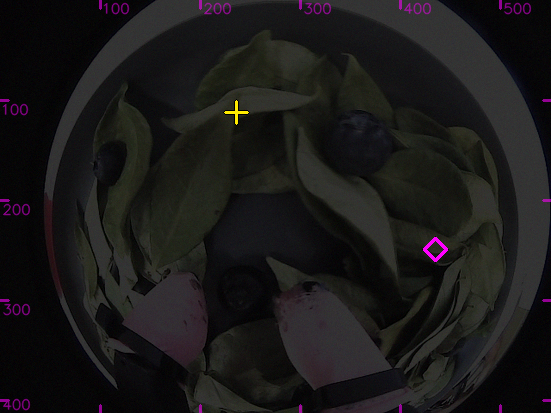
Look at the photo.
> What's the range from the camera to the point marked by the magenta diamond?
4.1 in
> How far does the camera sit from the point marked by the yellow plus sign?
3.9 in
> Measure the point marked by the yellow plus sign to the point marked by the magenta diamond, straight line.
3.3 in
